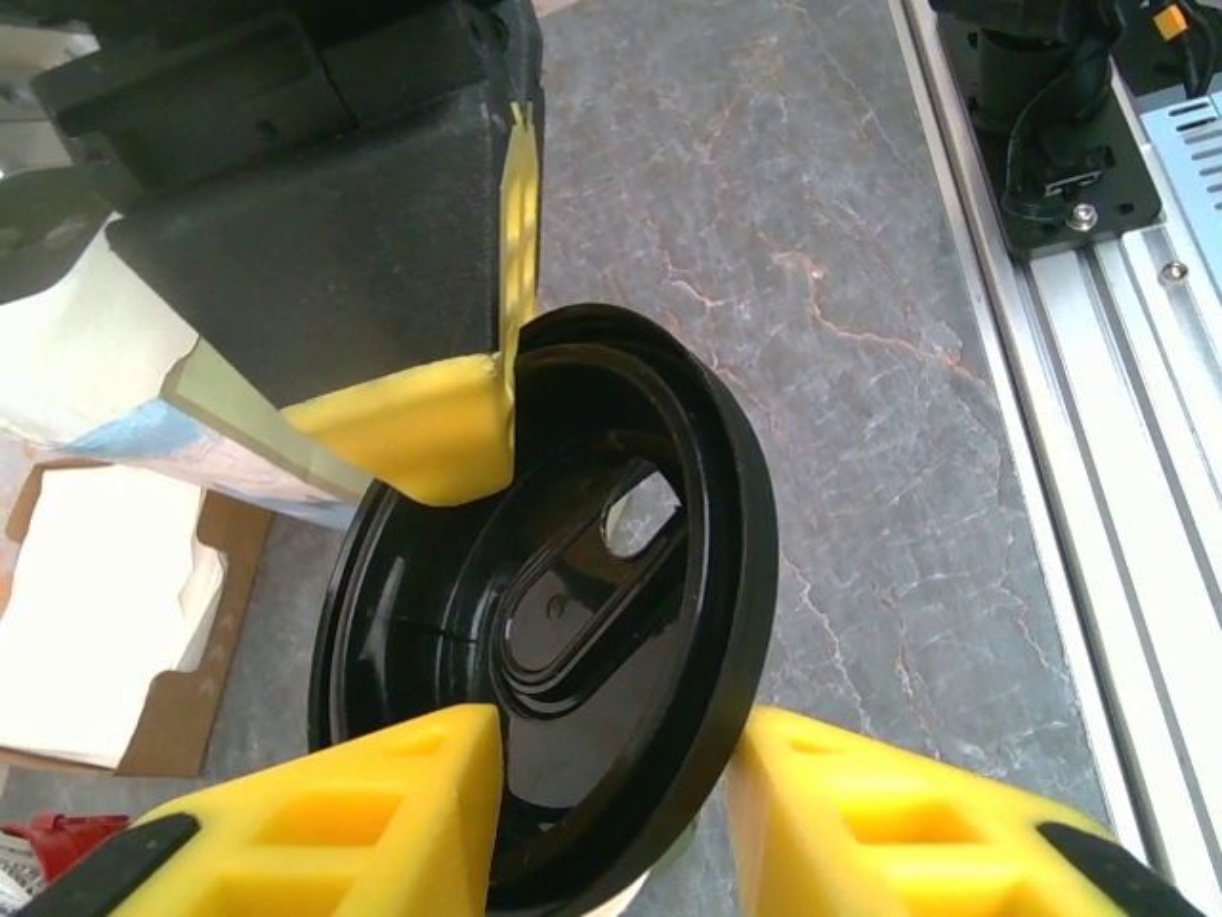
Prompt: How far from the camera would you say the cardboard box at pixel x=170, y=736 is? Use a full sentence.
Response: The distance from the camera to the cardboard box at pixel x=170, y=736 is 18.3 in.

